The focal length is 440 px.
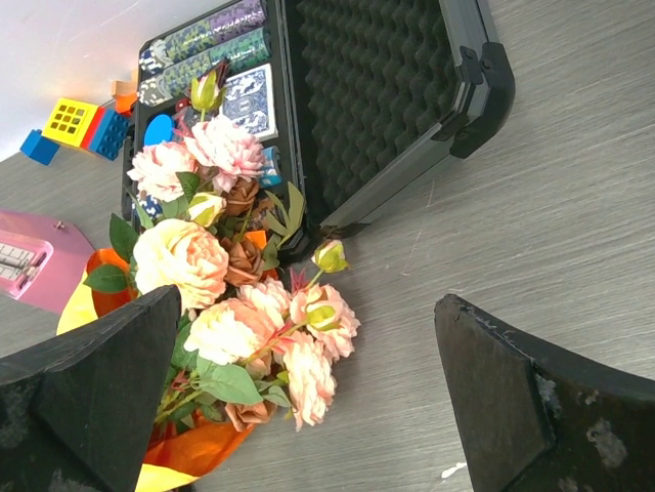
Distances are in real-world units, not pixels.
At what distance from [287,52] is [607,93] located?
0.310m

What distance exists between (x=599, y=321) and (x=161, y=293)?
34.4 centimetres

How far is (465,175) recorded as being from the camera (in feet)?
1.383

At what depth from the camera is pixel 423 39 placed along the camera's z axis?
304 millimetres

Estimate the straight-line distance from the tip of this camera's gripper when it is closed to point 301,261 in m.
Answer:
0.307

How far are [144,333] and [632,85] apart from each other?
0.445m

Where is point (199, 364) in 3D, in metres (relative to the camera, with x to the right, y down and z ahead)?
(-0.111, 0.102, 0.378)

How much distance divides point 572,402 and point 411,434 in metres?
0.335

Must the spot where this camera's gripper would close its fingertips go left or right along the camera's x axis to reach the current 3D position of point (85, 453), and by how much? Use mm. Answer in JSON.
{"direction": "left", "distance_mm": 41}

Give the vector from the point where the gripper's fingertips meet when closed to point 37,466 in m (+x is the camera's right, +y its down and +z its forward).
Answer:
(-0.041, 0.020, -0.077)

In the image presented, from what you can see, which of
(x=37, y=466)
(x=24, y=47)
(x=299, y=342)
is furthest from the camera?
(x=24, y=47)

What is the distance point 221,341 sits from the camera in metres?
0.356

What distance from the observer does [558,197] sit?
38.7 cm

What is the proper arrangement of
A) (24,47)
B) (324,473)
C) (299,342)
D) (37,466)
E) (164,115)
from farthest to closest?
(24,47)
(164,115)
(324,473)
(299,342)
(37,466)

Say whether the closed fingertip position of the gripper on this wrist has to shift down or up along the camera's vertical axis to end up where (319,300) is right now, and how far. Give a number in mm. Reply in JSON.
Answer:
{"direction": "down", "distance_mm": 28}

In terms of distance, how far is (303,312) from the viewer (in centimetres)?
37.8

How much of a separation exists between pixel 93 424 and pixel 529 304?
1.166 feet

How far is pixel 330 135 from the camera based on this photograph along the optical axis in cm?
41.6

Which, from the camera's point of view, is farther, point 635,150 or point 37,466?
point 635,150

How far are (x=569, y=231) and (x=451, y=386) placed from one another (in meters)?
0.301

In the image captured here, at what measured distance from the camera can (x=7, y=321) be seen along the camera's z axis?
1.996ft

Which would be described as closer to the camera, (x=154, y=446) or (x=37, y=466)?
(x=37, y=466)

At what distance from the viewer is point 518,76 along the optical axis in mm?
429

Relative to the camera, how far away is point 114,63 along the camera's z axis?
613mm

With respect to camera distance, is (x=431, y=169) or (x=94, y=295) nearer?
(x=431, y=169)

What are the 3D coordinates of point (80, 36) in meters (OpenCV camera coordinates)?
(-0.324, -0.274, 0.566)

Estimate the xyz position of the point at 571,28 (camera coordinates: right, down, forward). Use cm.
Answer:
(23.1, -20.6, 42.3)
